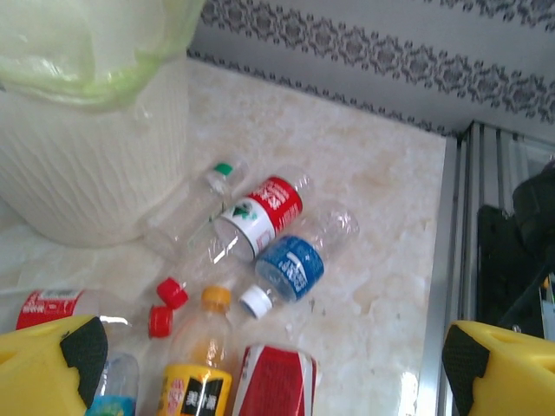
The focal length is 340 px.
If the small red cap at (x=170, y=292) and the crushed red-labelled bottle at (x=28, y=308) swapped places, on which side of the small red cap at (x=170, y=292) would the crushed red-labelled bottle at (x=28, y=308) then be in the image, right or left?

right

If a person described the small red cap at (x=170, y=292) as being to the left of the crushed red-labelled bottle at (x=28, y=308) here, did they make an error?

yes

